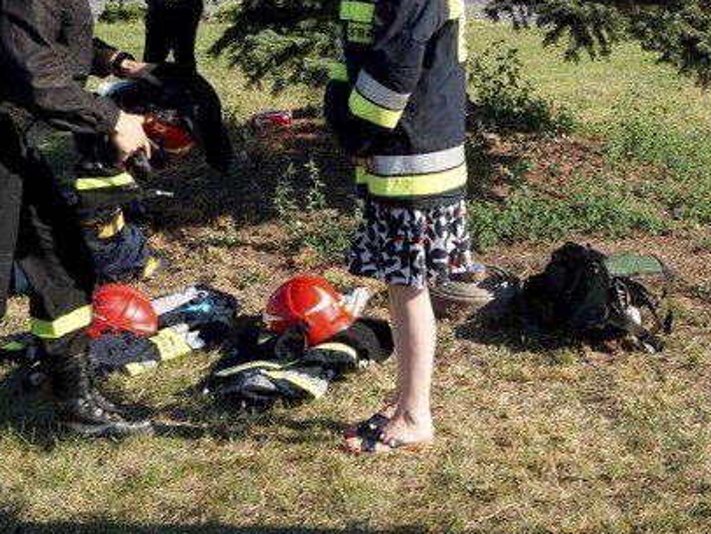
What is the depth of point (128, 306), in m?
5.42
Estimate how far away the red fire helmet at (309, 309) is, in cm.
516.4
